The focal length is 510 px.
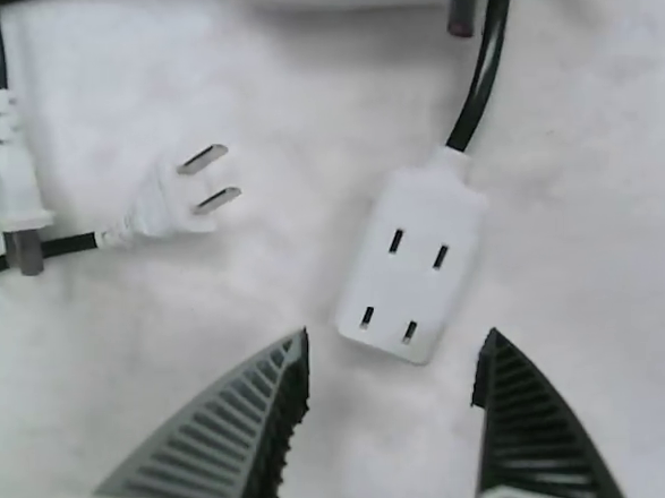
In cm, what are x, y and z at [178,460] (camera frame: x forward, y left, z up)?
(9.0, 2.7, -3.7)

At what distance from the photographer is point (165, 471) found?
0.087 meters

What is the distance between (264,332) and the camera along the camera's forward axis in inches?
6.22

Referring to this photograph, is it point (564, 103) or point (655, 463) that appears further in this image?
point (655, 463)

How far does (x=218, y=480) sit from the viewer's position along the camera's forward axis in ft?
0.281

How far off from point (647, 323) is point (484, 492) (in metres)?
0.087

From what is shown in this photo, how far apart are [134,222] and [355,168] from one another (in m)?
0.065

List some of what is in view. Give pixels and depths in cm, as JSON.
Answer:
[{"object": "outlet socket", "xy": [411, 265], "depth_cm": 13.7}]

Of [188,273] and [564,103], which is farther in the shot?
[188,273]

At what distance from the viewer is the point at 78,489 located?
0.619 feet

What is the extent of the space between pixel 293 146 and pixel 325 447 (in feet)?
0.320

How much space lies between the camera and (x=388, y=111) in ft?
0.434

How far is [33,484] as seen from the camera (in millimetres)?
192

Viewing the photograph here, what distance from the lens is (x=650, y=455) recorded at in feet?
0.504

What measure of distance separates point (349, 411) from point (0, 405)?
12.5cm

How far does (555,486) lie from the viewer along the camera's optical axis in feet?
0.274

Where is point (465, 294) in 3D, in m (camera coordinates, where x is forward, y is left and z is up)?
(0.146, -0.037, -0.013)
